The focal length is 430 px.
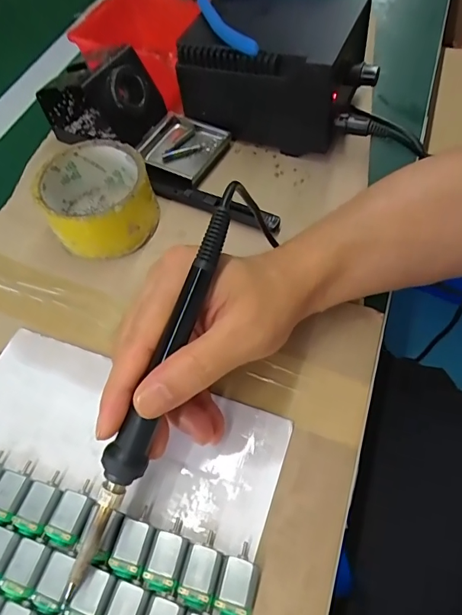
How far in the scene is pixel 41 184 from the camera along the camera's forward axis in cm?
33.1

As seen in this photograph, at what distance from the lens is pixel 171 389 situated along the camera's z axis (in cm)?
19.7

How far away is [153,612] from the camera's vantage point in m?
0.213

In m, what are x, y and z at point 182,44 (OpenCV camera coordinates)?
(-0.041, -0.219, 0.356)

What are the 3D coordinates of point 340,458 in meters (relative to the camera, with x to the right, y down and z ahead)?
(0.067, 0.092, 0.261)

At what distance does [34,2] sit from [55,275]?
0.546m

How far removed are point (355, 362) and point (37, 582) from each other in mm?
223

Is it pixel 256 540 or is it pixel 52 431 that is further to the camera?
pixel 52 431

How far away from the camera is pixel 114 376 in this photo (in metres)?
0.210

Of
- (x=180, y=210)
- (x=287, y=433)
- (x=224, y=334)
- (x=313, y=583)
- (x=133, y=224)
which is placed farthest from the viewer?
(x=180, y=210)

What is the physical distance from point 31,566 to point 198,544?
8.8 centimetres

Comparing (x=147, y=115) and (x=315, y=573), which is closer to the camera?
(x=315, y=573)

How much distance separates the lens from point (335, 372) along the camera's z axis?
288 millimetres

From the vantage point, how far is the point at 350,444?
26.3 cm

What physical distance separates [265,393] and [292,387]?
0.019 meters

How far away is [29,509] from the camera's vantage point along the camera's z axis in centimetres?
23.9

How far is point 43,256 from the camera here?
34.5cm

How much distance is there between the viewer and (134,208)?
32.1 centimetres

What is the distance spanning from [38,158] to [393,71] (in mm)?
518

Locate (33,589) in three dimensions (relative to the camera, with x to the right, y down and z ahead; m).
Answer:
(-0.101, 0.144, 0.219)

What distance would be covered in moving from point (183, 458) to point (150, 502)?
31 mm

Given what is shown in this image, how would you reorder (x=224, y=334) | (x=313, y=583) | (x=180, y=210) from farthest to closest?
(x=180, y=210), (x=313, y=583), (x=224, y=334)
